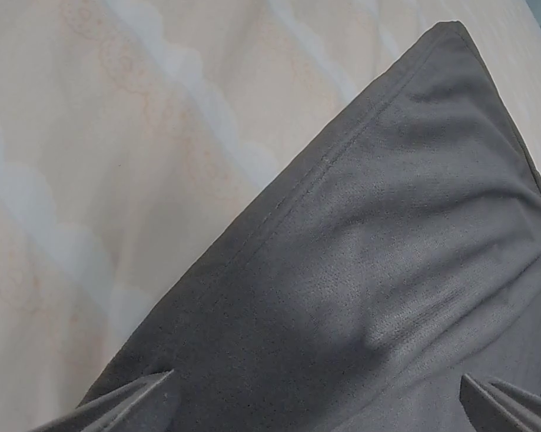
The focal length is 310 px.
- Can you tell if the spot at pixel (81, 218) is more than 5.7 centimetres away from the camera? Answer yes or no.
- Yes.
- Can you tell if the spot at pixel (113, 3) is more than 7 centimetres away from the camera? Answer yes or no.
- Yes.
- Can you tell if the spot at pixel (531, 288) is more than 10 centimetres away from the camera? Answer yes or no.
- Yes.
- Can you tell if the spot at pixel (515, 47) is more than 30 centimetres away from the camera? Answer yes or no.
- Yes.
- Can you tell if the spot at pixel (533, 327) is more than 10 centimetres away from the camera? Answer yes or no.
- Yes.
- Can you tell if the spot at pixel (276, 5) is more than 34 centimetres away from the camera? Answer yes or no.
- No.
